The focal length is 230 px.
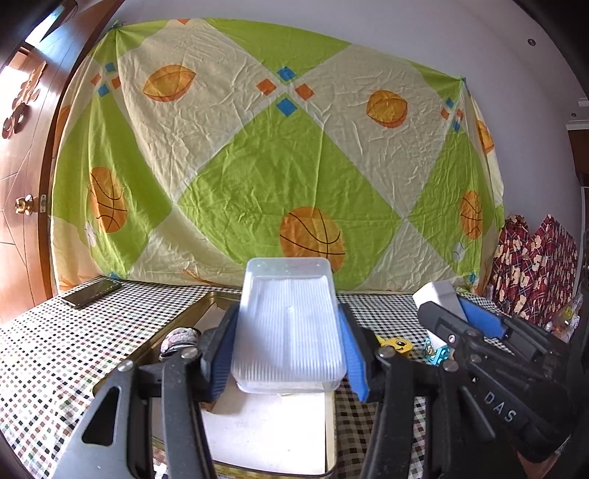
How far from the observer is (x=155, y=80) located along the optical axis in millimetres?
365

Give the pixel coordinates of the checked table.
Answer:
(73, 353)

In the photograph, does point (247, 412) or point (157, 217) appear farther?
point (157, 217)

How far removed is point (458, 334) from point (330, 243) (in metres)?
0.412

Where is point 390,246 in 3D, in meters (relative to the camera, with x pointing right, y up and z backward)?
(0.259, 0.014, -0.525)

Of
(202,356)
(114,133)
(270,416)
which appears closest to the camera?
(202,356)

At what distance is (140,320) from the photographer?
0.318m

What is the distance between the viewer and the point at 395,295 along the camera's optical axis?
21.90 inches

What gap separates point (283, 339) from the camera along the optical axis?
0.100 m

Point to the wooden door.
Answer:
[22, 177]

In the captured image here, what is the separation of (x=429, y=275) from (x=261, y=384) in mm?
631

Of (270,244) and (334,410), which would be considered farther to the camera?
(270,244)

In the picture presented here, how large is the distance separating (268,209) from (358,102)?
0.356 m

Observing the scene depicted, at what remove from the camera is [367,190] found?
0.493 metres

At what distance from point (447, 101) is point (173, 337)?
931mm

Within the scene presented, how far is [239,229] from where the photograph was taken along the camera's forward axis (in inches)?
18.68

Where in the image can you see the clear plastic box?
(289, 325)

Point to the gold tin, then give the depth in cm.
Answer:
[191, 316], 30.4 cm

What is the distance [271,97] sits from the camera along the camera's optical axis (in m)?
0.425

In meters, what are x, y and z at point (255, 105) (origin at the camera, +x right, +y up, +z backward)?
(-0.073, 0.326, -0.424)

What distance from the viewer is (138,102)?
0.368 meters
